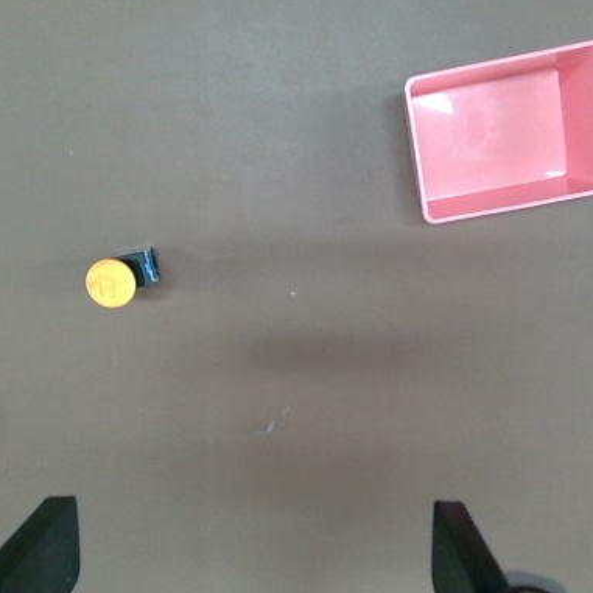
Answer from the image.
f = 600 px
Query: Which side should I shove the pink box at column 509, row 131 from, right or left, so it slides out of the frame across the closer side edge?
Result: left
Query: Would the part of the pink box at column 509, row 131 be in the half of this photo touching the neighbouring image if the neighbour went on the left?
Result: no
